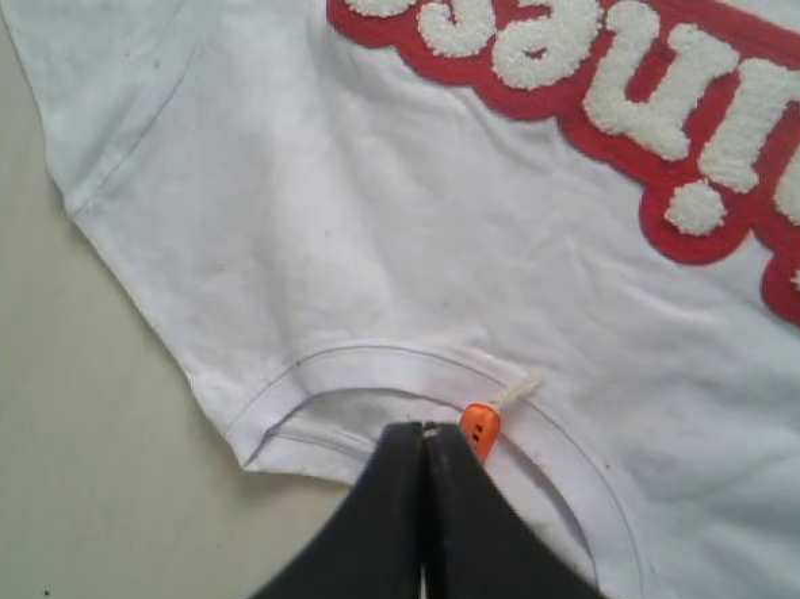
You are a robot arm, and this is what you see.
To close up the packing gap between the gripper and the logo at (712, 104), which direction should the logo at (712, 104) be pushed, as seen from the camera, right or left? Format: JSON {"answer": "left"}
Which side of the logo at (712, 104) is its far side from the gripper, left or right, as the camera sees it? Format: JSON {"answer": "right"}
